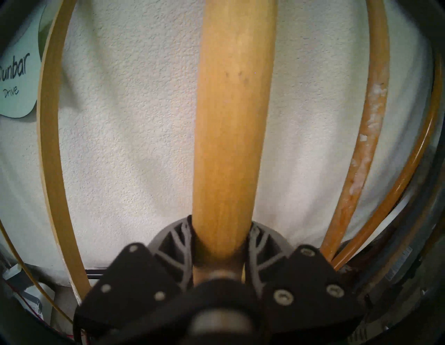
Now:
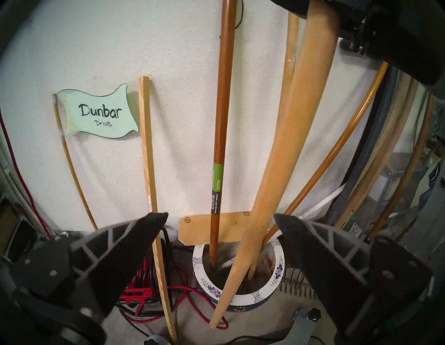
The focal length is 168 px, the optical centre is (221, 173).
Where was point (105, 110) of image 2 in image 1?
[14, 65]
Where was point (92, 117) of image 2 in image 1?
[2, 84]
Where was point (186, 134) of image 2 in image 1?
[152, 99]
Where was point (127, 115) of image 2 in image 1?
[35, 63]
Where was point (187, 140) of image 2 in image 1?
[156, 113]
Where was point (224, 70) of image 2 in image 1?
out of view
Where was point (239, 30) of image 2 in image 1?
out of view
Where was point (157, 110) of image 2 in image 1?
[91, 45]
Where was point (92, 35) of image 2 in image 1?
out of view
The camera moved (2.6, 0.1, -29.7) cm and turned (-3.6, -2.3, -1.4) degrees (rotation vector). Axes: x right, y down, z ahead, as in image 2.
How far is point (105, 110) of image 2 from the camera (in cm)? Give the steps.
Match in image 1: (14, 65)
Lens distortion: too large to triangulate
Estimated depth ≈ 42.4 cm
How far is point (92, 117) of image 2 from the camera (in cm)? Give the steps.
Match in image 1: (2, 84)
Lens distortion: too large to triangulate
Estimated depth ≈ 43.3 cm
